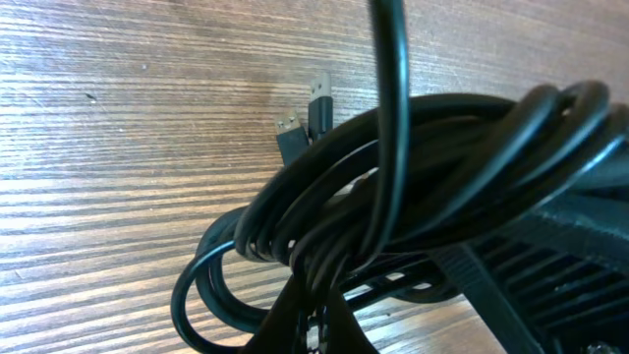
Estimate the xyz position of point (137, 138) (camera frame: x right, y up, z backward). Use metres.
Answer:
(-0.082, 0.018, -0.145)

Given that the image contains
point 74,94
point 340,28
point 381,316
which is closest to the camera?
point 74,94

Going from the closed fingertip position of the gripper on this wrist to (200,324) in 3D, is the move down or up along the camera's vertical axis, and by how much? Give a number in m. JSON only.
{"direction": "down", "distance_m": 0.046}

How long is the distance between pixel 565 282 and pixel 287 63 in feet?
0.484

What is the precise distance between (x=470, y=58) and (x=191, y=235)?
21.5 cm

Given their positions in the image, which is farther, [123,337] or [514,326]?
[123,337]

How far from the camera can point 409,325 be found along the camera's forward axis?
242 mm

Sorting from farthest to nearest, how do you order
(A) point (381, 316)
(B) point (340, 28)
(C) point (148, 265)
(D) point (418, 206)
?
(A) point (381, 316) > (B) point (340, 28) > (C) point (148, 265) > (D) point (418, 206)

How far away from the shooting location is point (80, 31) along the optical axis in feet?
0.428

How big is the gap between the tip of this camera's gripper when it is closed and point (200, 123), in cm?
10.2

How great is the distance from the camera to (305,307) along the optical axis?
0.078 m

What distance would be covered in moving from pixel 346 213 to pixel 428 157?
23 mm

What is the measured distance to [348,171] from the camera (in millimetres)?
73

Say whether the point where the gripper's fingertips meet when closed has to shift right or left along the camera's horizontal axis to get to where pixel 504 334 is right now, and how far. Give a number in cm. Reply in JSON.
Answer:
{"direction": "right", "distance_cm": 5.0}

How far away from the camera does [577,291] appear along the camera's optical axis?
0.069m

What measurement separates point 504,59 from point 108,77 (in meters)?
0.256

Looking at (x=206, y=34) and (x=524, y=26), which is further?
(x=524, y=26)

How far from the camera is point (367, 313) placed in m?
0.221

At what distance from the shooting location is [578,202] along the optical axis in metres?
0.061

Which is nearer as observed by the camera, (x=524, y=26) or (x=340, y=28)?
(x=340, y=28)

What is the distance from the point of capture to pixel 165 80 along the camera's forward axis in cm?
14.6

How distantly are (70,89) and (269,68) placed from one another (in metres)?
0.088

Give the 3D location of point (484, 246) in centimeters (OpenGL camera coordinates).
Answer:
(3.9, -1.6, -7.3)

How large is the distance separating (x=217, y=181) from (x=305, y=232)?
94 millimetres

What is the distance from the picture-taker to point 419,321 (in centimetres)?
24.5

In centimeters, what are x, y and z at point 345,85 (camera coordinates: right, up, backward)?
(1.8, 5.4, -18.5)

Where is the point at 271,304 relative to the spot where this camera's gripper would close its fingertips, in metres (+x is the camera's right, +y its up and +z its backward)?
(-0.025, -0.041, -0.094)
